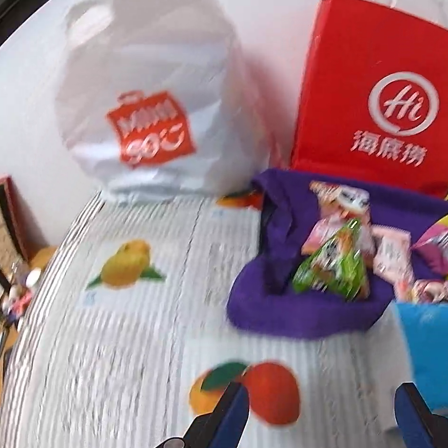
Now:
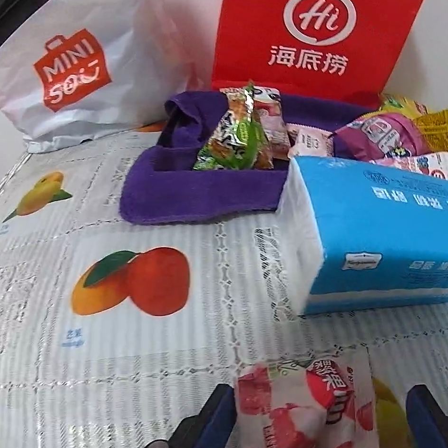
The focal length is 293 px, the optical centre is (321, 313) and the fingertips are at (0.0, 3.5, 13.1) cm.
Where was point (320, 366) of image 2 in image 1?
out of view
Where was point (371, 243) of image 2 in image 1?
out of view
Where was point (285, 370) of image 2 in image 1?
out of view
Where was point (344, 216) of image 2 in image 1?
[431, 370]
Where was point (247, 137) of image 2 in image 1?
[353, 272]
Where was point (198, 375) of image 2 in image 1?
out of view
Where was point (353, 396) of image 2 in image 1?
out of view
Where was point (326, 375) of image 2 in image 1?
out of view
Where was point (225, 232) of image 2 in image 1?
[325, 350]
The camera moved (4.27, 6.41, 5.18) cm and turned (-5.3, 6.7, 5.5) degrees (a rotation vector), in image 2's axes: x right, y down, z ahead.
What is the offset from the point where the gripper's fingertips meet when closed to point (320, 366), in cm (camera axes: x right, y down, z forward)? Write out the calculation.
In image 1: out of view, so can't triangulate
Depth by eye ~ 12.3 cm
Right of the camera = (x - centre x) * depth / focal length = (320 - 321) * 12.3 / 293 = 0.0 cm
Down from the camera = (y - centre y) * depth / focal length = (366 - 313) * 12.3 / 293 = 2.2 cm
From the fingertips = (right, down, depth) - fingertips = (0.0, 2.2, 12.3) - (0.0, 3.5, 13.1) = (0.0, -1.3, -0.8) cm
Is that point where the fingertips would close? maybe
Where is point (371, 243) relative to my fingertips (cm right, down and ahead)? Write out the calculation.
In image 1: out of view, so can't triangulate
Depth by eye ~ 13.0 cm
Right of the camera = (x - centre x) * depth / focal length = (371 - 321) * 13.0 / 293 = 2.2 cm
Down from the camera = (y - centre y) * depth / focal length = (243 - 313) * 13.0 / 293 = -3.1 cm
From the fingertips = (right, down, depth) - fingertips = (2.2, -3.1, 13.0) - (0.0, 3.5, 13.1) = (2.2, -6.6, -0.1) cm
Is that point where the fingertips would close? no
